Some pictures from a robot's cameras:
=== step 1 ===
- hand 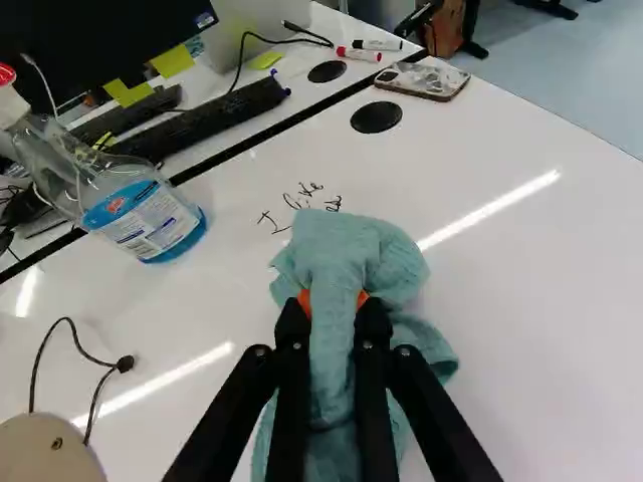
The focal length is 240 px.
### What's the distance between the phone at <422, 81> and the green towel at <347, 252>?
0.44 m

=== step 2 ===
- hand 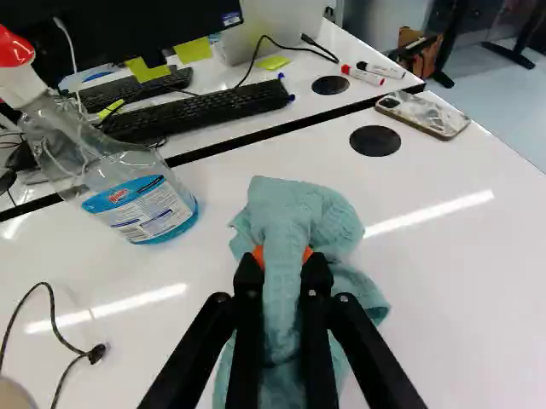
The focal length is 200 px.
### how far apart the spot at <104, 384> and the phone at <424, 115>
0.62 m

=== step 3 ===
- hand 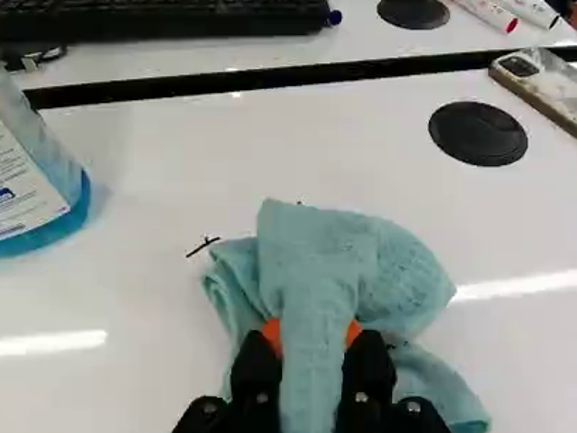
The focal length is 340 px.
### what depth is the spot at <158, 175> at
0.30 m

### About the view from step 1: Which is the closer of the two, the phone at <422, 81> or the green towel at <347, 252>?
The green towel

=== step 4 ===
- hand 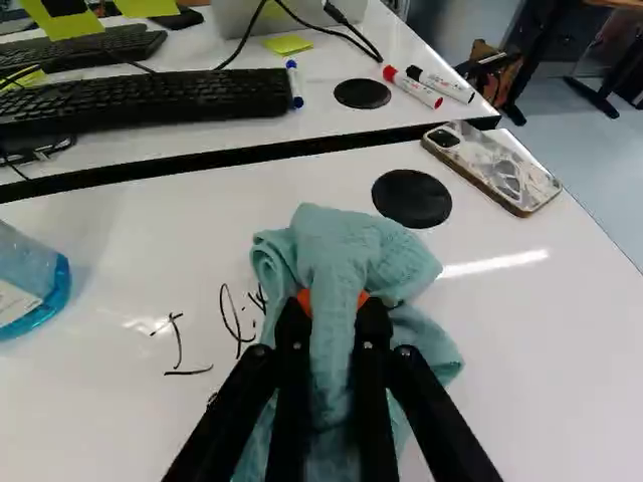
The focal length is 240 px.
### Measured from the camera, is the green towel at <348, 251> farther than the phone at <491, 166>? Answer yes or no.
No

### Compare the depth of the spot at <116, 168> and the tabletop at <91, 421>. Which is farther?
The spot at <116, 168>

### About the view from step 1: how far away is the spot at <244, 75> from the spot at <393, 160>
0.52 m

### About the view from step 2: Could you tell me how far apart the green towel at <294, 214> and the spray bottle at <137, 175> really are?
0.19 m

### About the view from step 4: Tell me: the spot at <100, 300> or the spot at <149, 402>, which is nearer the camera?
The spot at <149, 402>

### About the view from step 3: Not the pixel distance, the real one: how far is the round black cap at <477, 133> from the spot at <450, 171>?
0.06 m

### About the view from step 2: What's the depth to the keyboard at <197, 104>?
0.47 m

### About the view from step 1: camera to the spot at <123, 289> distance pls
0.34 m

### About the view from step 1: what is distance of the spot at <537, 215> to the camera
0.27 m

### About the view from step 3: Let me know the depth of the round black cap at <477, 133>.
0.31 m

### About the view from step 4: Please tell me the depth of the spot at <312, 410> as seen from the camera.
0.11 m

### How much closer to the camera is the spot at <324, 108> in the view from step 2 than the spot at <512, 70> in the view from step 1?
1.17 m

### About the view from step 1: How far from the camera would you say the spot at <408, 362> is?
0.12 m

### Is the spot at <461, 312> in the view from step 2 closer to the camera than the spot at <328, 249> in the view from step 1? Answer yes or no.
No

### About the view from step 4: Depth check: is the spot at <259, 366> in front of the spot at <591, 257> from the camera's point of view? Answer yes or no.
Yes

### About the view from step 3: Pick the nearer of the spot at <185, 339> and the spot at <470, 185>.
The spot at <185, 339>

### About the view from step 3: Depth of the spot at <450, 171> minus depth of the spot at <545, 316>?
0.08 m

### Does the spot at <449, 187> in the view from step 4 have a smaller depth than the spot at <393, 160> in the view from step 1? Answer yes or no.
Yes

